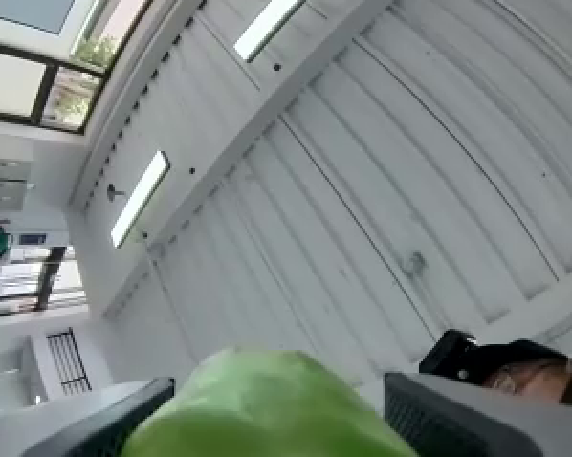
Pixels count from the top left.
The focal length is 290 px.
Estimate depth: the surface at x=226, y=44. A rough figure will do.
roughly 237 centimetres

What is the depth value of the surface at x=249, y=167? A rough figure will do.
roughly 219 centimetres

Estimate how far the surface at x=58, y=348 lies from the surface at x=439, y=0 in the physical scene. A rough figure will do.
roughly 1024 centimetres

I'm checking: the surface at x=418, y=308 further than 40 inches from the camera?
yes

